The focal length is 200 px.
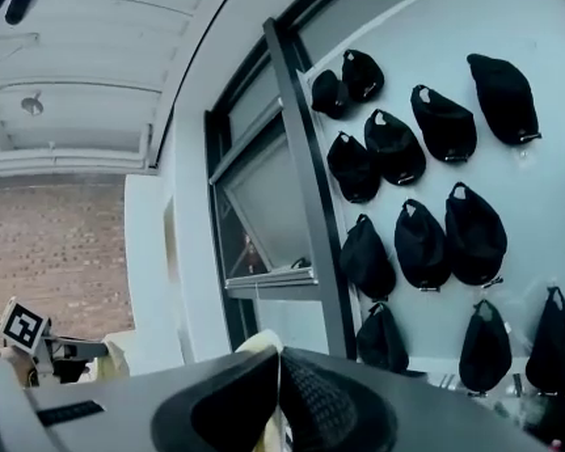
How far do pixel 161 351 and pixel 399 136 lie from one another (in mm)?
1558

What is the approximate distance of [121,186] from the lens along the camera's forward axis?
2005 mm

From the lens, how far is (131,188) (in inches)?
44.87

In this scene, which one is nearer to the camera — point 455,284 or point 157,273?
point 455,284

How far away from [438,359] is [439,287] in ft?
0.758

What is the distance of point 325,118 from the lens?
0.782m

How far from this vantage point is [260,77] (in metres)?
1.332

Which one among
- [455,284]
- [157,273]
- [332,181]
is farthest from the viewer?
[157,273]

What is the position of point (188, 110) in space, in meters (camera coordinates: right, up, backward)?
(-0.812, 1.025, -1.555)

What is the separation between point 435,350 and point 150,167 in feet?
10.049

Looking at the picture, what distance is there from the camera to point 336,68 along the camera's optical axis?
2.406 ft

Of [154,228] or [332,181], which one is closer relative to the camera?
[332,181]

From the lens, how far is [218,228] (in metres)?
1.385

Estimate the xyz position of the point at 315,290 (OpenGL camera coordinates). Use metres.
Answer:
(0.123, -0.238, -0.709)

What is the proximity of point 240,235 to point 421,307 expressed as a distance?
1238mm

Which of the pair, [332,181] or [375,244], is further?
[332,181]

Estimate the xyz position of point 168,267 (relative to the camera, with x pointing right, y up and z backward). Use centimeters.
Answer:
(-77.3, -26.9, -121.9)

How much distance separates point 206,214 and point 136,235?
1.644 ft

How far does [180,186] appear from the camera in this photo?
1.347 metres

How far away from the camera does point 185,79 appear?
1333 mm

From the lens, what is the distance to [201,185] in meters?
1.458

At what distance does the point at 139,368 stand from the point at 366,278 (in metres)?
1.336

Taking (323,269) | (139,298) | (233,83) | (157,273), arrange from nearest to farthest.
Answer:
(323,269) < (139,298) < (157,273) < (233,83)
